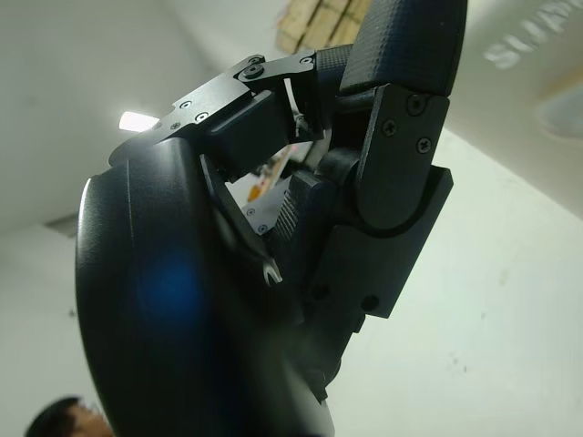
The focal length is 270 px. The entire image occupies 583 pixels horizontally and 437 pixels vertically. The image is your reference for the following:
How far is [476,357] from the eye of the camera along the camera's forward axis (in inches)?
7.59

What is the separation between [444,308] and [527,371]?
0.078 metres

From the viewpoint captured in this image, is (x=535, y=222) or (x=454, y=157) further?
(x=454, y=157)

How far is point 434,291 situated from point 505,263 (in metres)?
0.067

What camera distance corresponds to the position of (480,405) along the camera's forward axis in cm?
17.5

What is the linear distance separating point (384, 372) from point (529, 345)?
0.444 ft

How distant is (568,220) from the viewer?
0.579 feet

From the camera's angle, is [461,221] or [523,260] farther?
[461,221]

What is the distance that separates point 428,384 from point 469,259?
11.0cm

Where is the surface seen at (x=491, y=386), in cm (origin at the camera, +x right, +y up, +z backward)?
(13.7, -11.6, -17.5)

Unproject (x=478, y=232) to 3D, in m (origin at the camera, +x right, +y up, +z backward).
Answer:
(0.174, -0.019, -0.242)

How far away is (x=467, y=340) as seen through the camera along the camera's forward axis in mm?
205

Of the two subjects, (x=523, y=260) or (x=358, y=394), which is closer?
(x=523, y=260)

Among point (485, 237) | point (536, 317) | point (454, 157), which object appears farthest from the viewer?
point (454, 157)

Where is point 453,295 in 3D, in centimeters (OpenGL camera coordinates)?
(14.8, -7.4, -23.6)

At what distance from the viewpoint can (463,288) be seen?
0.756ft

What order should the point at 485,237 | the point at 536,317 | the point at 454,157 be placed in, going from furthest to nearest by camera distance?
the point at 454,157
the point at 485,237
the point at 536,317

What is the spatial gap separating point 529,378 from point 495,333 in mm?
35

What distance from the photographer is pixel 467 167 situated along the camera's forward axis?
0.296m

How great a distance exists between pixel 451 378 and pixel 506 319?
61 millimetres

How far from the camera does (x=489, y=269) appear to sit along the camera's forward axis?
216mm

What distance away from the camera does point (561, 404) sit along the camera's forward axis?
0.446ft

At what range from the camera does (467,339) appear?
0.205m
